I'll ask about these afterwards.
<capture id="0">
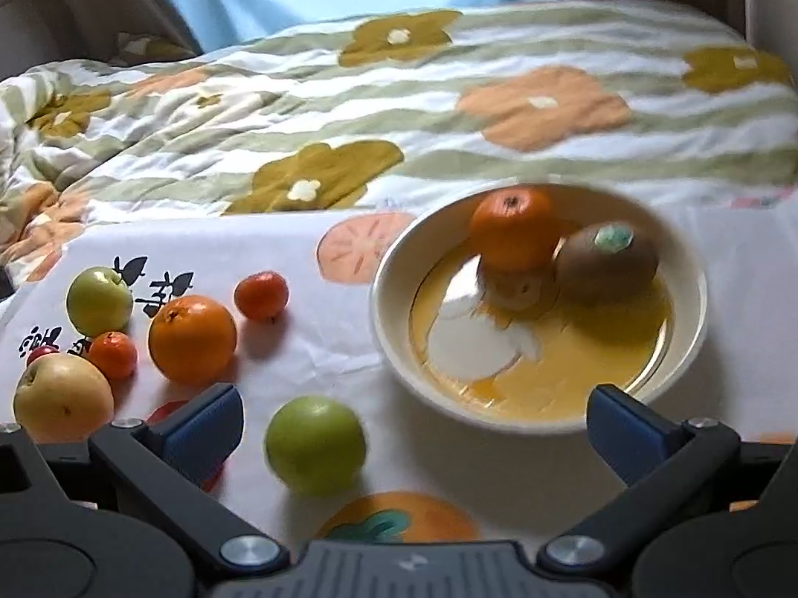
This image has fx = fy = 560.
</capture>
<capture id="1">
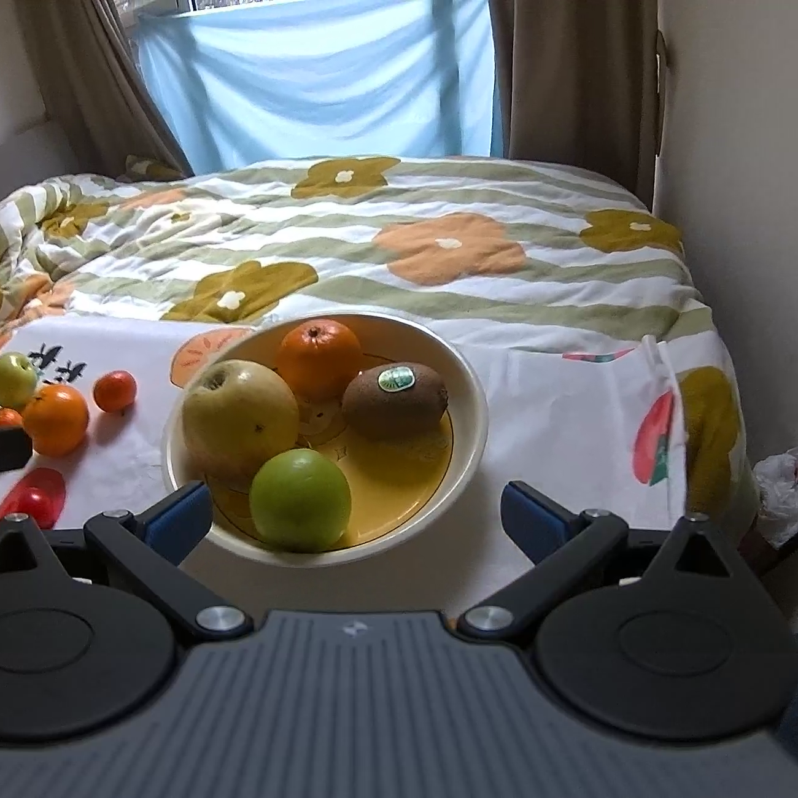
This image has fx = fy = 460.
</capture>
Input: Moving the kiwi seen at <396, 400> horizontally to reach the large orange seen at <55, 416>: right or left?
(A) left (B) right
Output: (A) left
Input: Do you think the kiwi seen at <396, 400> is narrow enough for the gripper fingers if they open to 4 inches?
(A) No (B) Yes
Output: (B) Yes
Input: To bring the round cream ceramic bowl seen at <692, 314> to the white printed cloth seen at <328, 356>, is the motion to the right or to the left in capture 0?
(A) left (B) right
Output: (A) left
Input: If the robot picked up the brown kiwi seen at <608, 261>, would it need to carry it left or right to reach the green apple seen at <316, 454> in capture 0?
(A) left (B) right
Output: (A) left
